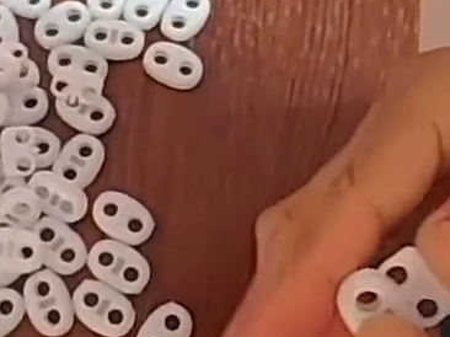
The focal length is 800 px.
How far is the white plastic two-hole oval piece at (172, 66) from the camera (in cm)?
30.6
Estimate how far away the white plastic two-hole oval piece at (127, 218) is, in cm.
28.6
